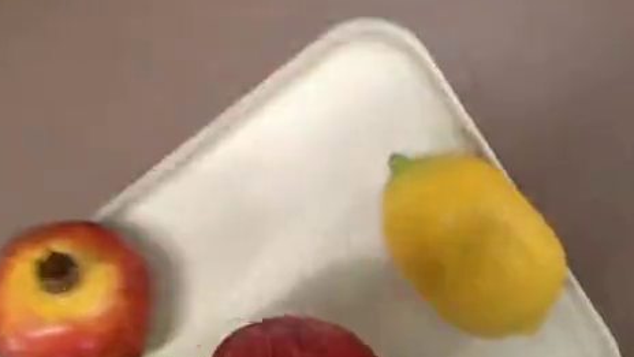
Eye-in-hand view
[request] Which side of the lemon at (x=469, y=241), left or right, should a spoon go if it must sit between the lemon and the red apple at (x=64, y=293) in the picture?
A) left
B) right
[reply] A
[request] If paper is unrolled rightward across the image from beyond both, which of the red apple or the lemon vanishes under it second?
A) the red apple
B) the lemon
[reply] B
